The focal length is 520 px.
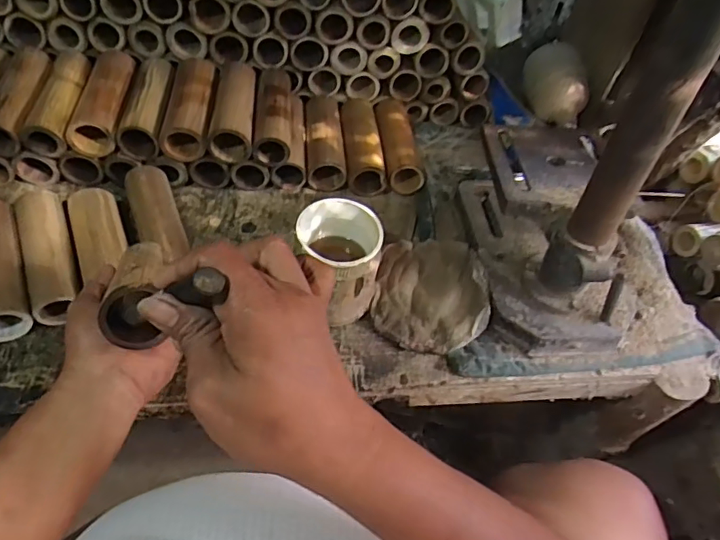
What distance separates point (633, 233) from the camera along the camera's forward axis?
28.25 inches

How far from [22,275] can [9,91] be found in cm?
27.6

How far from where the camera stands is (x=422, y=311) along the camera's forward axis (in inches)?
24.82

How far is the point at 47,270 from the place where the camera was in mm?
588

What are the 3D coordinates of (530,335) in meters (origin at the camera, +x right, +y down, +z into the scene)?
(0.191, 0.074, 0.585)

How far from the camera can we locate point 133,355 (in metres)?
0.381

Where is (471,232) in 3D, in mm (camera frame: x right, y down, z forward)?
(149, -50, 695)

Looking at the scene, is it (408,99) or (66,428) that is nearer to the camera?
(66,428)

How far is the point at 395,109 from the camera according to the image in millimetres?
849

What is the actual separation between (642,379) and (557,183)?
9.88 inches

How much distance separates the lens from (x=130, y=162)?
0.706 metres

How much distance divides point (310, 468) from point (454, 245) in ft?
1.639

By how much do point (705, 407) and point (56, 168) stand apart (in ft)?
3.274

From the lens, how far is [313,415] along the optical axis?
23.9 cm

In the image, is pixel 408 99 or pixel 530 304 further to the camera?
pixel 408 99

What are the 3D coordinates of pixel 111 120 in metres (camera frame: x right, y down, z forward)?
(-0.322, -0.194, 0.675)

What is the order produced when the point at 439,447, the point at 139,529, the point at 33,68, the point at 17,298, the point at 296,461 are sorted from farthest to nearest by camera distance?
the point at 439,447, the point at 33,68, the point at 17,298, the point at 139,529, the point at 296,461

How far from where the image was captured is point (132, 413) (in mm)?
377

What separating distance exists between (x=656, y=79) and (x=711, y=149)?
0.473m

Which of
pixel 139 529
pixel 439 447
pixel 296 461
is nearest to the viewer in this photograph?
pixel 296 461

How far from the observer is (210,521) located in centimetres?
32.8

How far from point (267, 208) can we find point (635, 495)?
562mm

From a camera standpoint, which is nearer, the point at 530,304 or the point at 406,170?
the point at 530,304
